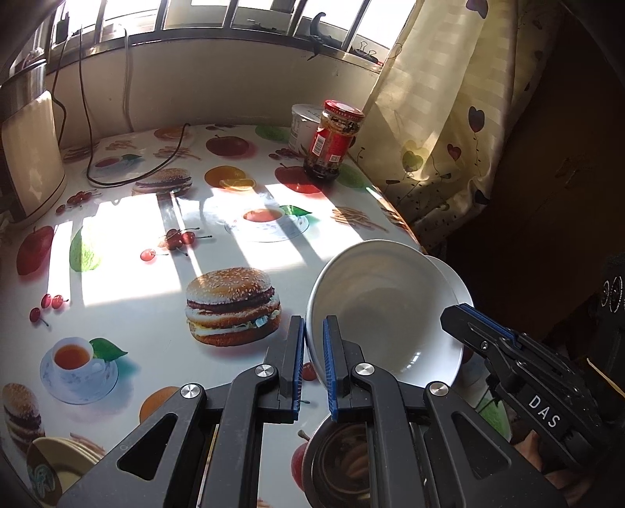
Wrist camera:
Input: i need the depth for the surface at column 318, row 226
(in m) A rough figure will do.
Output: 0.32
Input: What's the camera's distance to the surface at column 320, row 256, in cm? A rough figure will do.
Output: 29
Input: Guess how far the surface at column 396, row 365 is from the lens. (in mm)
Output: 153
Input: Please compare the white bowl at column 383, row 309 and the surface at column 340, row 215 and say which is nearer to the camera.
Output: white bowl at column 383, row 309
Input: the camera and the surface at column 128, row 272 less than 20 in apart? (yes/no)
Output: Yes
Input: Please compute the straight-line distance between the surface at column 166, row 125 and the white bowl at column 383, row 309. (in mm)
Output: 536
